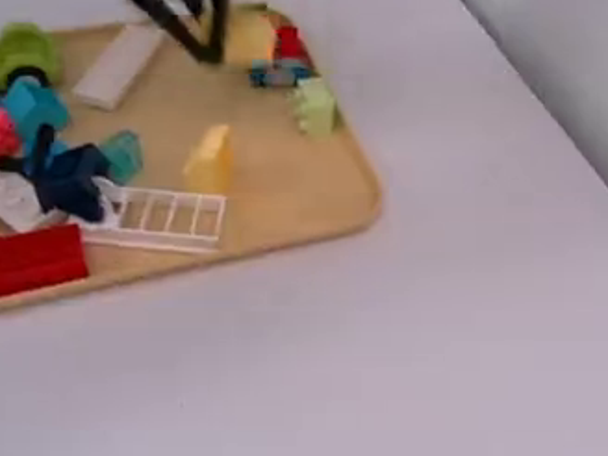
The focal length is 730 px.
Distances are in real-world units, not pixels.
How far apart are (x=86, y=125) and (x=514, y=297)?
33.7 cm

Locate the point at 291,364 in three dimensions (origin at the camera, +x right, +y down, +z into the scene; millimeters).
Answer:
(-7, 82, 434)

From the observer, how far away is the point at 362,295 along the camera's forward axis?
18.47 inches

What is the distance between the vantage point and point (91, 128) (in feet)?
1.830

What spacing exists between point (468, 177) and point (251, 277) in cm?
18.7

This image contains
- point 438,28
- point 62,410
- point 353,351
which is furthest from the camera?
point 438,28

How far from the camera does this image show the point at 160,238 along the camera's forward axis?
1.568 feet

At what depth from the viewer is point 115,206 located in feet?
1.618

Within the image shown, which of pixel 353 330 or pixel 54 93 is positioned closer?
pixel 353 330

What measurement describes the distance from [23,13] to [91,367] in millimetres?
372

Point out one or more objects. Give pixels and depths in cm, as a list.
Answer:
- pale green block (316, 104): 54.4 cm

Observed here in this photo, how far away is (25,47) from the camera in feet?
1.911

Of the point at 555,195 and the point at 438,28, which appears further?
the point at 438,28

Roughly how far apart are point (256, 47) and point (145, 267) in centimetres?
22.0

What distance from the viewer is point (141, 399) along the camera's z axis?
41.6 centimetres

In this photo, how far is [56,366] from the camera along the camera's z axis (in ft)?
1.403

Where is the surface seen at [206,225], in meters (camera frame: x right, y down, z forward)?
(-0.065, -0.001, 0.496)

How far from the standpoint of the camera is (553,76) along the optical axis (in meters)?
0.631
